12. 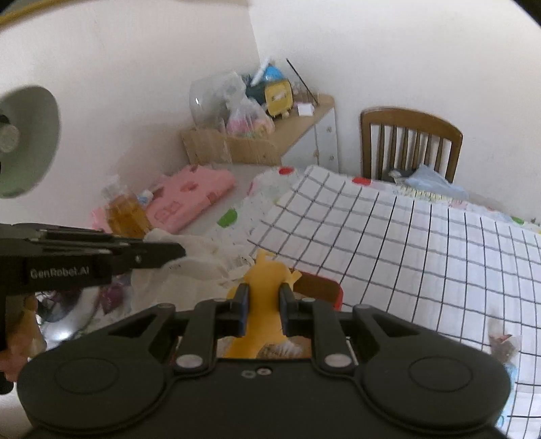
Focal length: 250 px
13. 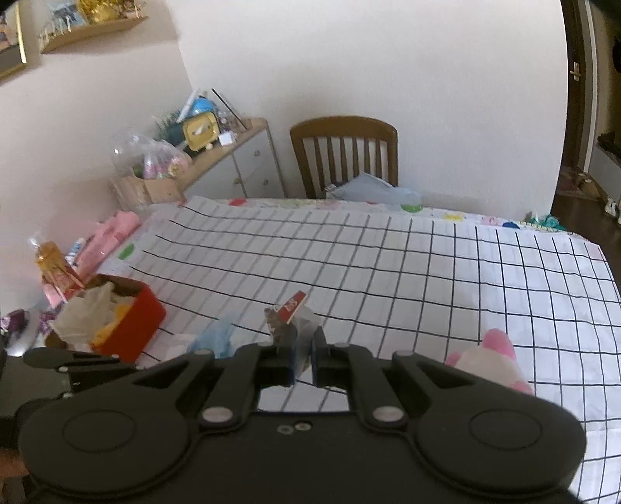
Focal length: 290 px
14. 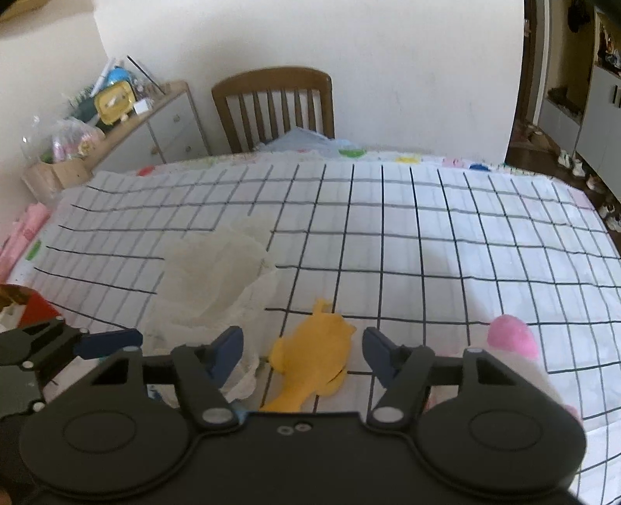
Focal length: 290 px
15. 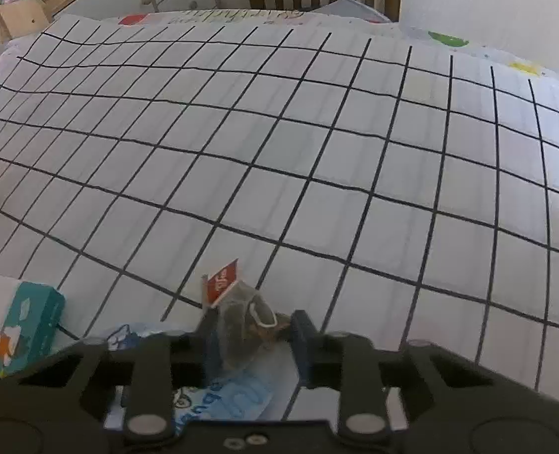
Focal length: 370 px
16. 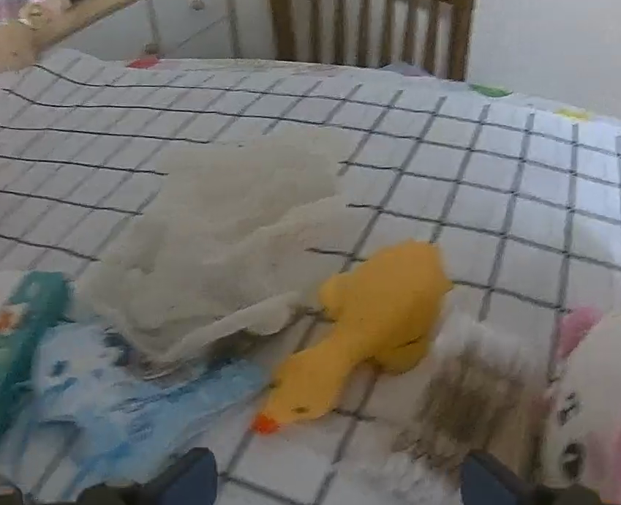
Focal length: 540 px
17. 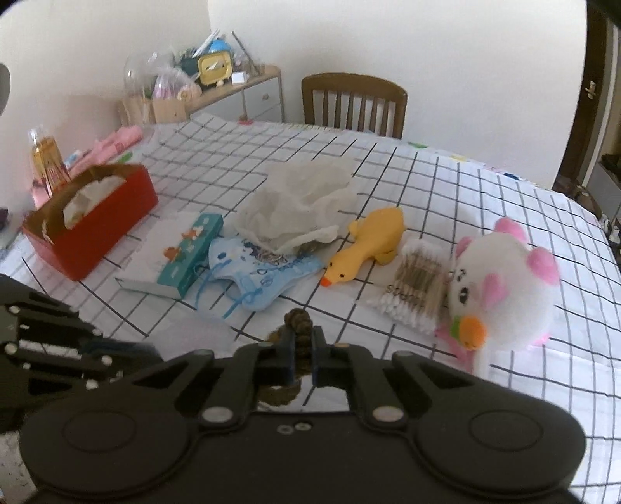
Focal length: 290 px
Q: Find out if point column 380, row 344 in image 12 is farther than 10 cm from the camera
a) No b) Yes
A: a)
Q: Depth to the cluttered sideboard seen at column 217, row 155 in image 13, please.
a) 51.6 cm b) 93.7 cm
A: b)
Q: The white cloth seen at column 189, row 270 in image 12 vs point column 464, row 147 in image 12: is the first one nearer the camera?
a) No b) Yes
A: b)
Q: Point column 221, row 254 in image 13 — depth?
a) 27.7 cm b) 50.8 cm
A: b)
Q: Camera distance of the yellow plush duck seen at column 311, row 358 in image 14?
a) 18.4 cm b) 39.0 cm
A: a)
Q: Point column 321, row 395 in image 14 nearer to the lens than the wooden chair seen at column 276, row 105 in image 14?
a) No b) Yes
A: b)
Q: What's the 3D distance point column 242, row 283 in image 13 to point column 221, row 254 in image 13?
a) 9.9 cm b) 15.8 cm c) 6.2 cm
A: a)
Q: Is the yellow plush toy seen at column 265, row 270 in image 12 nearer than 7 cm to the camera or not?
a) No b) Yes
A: a)
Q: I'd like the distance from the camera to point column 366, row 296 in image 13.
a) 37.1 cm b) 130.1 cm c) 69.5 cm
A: a)
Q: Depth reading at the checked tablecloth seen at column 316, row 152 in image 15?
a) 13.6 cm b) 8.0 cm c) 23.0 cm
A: c)
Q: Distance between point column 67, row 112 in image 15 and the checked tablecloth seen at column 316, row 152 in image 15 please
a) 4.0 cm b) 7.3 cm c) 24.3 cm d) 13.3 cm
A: c)
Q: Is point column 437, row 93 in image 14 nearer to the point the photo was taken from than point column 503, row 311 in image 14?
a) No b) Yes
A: a)
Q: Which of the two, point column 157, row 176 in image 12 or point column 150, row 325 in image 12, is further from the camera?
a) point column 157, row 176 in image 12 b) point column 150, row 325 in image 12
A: a)
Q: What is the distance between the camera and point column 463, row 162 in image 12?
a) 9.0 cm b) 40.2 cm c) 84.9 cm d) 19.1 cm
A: c)
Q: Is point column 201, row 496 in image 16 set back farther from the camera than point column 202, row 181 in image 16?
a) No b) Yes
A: a)
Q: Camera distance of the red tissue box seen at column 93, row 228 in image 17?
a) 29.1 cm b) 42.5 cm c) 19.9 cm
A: a)
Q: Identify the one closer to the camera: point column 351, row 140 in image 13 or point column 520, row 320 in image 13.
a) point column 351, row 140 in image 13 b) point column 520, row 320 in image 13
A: b)
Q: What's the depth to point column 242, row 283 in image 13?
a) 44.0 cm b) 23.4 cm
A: a)
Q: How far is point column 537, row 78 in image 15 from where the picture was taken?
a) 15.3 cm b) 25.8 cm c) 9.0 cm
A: b)
